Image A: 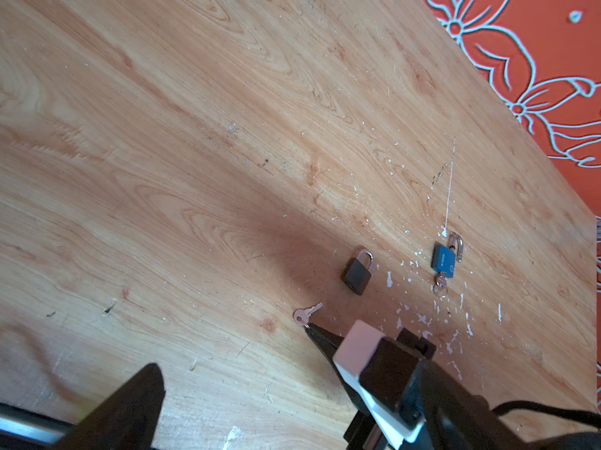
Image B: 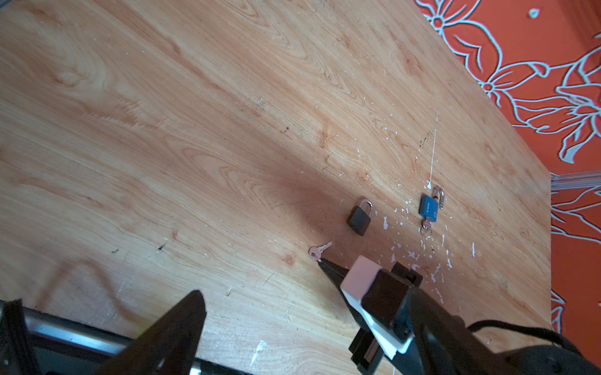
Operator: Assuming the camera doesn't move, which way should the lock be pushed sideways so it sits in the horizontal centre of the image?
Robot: left
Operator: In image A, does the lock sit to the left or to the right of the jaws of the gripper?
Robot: right
